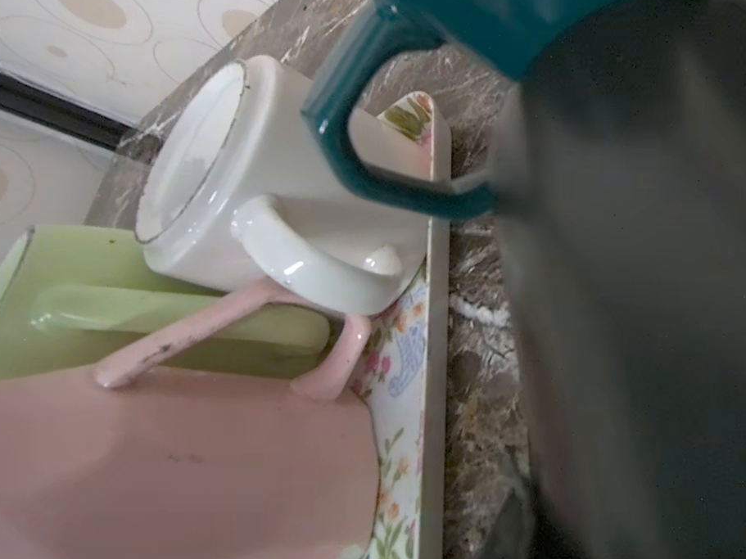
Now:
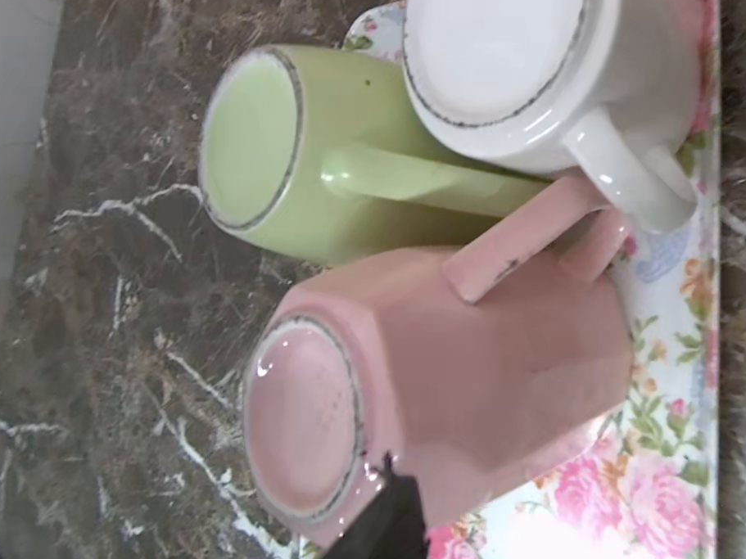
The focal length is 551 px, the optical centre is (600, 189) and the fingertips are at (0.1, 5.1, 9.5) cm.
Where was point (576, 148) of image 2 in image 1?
[242, 239]
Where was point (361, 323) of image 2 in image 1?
out of view
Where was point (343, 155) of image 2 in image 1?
[53, 294]
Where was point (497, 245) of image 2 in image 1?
[158, 337]
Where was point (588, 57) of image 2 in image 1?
[239, 153]
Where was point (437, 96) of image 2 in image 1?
[146, 227]
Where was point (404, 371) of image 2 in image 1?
out of view
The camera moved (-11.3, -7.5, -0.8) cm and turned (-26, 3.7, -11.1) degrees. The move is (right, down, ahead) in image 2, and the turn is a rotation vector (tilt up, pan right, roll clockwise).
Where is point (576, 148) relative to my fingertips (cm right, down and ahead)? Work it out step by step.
In image 1: (242, 239)
Lens distortion: small
With the camera's turn undone = (242, 239) rotated by (26, -3.7, 11.1) degrees = (172, -111)
Shift in x = 172 - 576 = -404 px
Pixels from centre = 172 - 600 = -428 px
Depth = (focal length * move right - pixels from centre * move ahead) / shift = (551 * (-11.3) - (-428) * (-0.8)) / (-404) = (-6226.3 - 342.4) / (-404) = -6568.7 / (-404) = 16.3 cm
Right of the camera = (x - centre x) * depth / focal length = (576 - 600) * 16.3 / 551 = -0.7 cm
Down from the camera = (y - centre y) * depth / focal length = (148 - 189) * 16.3 / 551 = -1.2 cm
From the fingertips = (right, down, depth) - fingertips = (-0.7, -1.2, 16.3) - (0.1, 5.1, 9.5) = (-0.8, -6.3, 6.8) cm
Would the fingertips close on that exact spot? no
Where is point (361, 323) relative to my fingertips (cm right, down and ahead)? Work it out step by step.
In image 1: out of view, so can't triangulate
Depth ~ 13.8 cm
Right of the camera ~ -6.0 cm
Down from the camera ~ 3.1 cm
From the fingertips = (right, down, depth) - fingertips = (-6.0, 3.1, 13.8) - (0.1, 5.1, 9.5) = (-6.1, -2.0, 4.3) cm
Would the fingertips close on that exact spot? no
